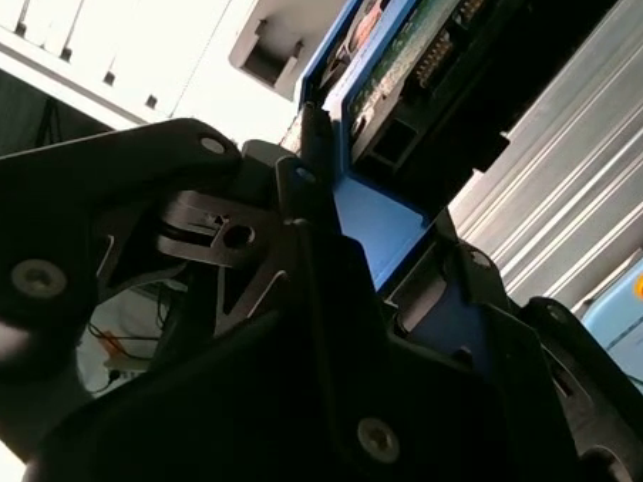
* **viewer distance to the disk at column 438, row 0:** 12.3 centimeters
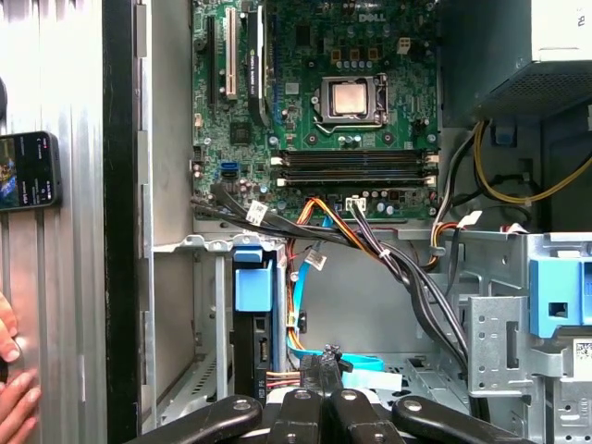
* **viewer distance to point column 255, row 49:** 29.6 centimeters
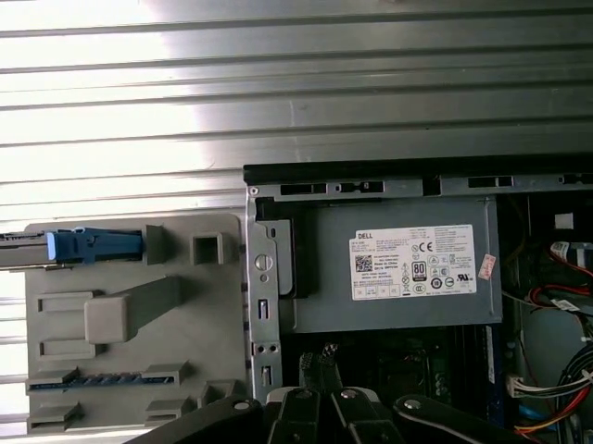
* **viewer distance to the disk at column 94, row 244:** 25.3 centimeters
